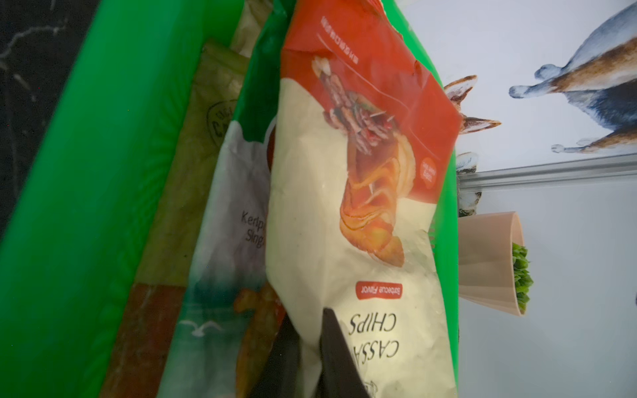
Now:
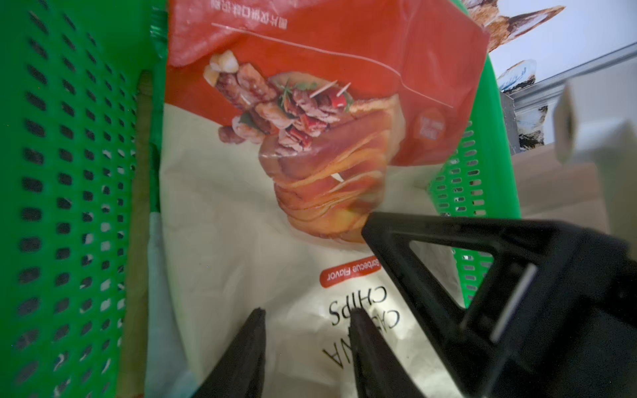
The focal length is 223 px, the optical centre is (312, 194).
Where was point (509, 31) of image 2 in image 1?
[464, 126]
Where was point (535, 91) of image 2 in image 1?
[475, 178]
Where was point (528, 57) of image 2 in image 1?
[474, 150]
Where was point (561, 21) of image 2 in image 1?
[498, 131]
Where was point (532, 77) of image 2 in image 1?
[474, 167]
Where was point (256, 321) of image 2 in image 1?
on the gripper
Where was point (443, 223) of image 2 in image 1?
moved
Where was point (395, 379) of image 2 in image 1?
on the gripper
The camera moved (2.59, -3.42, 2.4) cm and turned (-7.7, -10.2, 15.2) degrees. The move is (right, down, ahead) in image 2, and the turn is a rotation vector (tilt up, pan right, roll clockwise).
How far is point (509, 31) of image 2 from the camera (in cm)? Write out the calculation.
Same point in image 1: (464, 126)
Lens distortion: small, but non-square pixels can throw off triangulation
Depth by eye ~ 33.3 cm
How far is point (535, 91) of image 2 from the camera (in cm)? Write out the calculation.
Same point in image 1: (475, 178)
Lens distortion: small
Corrected for the turn = (475, 178) rotated by (7.7, 10.2, -15.2) degrees = (536, 85)
Parallax in y = 85 - 91 = -6 px, too small to triangulate
Depth by eye ~ 44.9 cm
